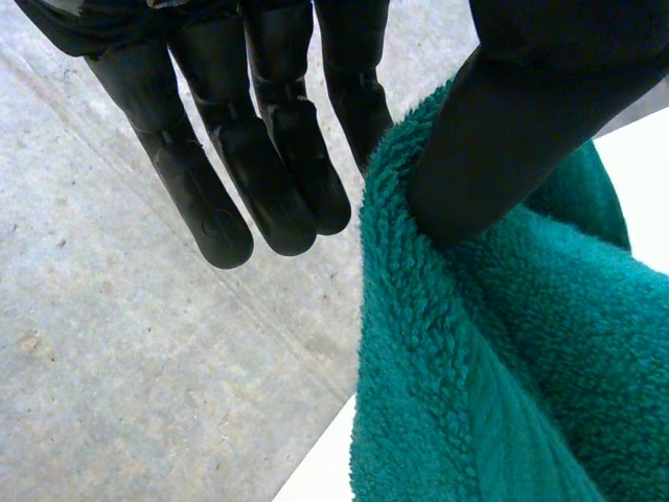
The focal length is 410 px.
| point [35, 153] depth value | 58.5 cm. |
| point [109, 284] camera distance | 59.3 cm. |
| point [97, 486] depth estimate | 54.4 cm. |
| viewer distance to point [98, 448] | 55.3 cm. |
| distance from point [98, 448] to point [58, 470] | 4.9 cm. |
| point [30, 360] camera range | 54.0 cm. |
